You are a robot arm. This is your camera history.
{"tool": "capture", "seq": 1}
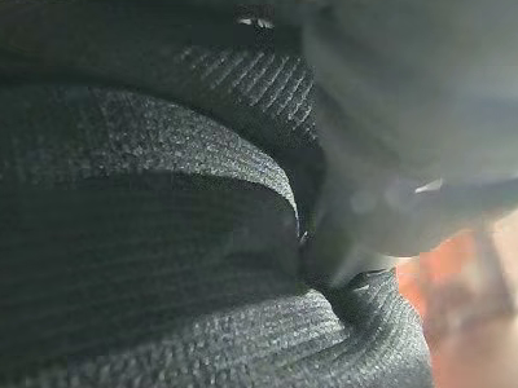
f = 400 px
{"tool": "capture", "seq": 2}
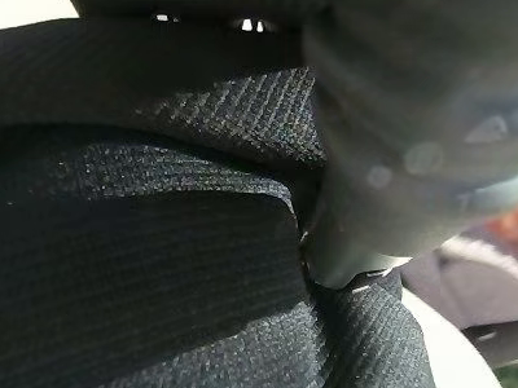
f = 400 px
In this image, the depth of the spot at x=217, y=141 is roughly 3 in.
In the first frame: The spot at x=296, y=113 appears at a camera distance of 3 in.
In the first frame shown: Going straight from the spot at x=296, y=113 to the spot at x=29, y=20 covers 2 in.
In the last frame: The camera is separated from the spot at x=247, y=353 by 3 in.
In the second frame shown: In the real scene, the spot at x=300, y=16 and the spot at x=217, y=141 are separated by 1 in, point to point.
